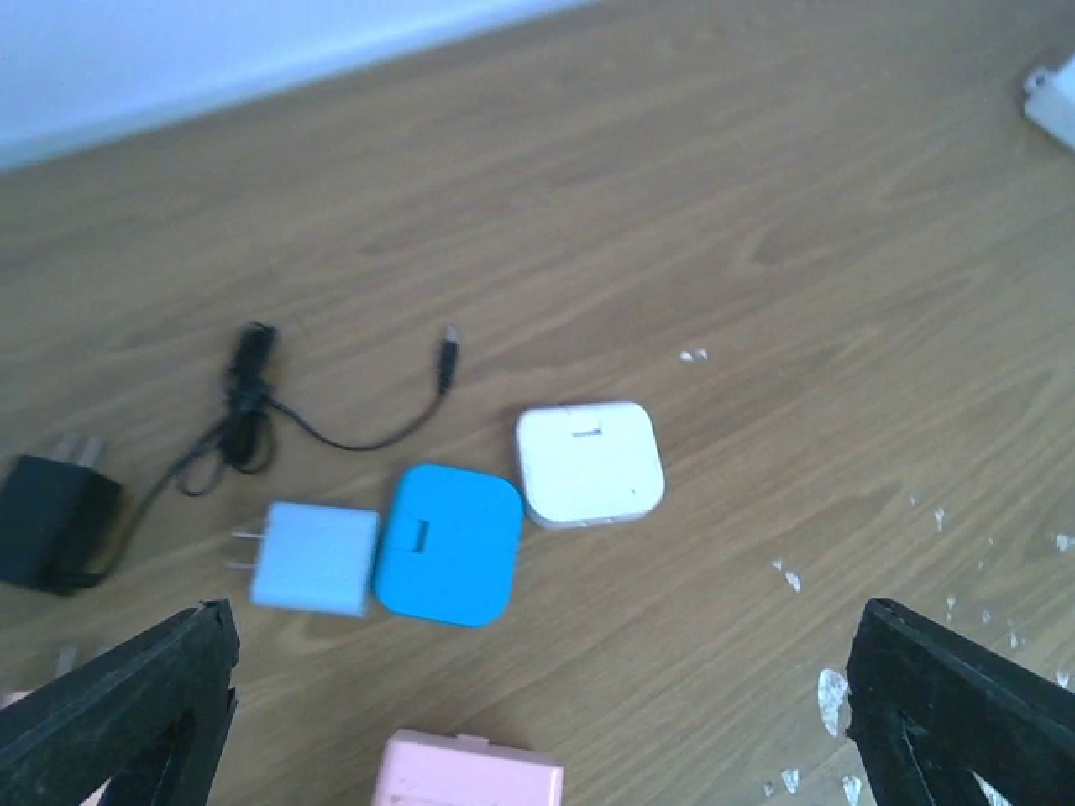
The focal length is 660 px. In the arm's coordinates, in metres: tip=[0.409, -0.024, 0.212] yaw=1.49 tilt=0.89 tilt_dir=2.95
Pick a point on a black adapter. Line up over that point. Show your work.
Black adapter: at (51, 521)
Where the gripper would land: (476, 694)
Error right in the image ≈ -0.166 m
Error up in the image ≈ 0.059 m
Image right, in the arm's axes = (cos(yaw), sin(yaw)) = (cos(1.49), sin(1.49)) = (0.081, 0.997)
Image up, in the arm's axes = (-sin(yaw), cos(yaw)) = (-0.997, 0.081)
Move = error right × image right + error up × image up = -0.166 × (0.081, 0.997) + 0.059 × (-0.997, 0.081) = (-0.072, -0.161) m
Target = tip + move = (0.409, -0.024) + (-0.072, -0.161) = (0.337, -0.185) m
Distance to move = √((-0.072)² + (-0.161)²) = 0.176 m
Lined up before moving (within 0.02 m)? 0.176 ≥ 0.02, so no
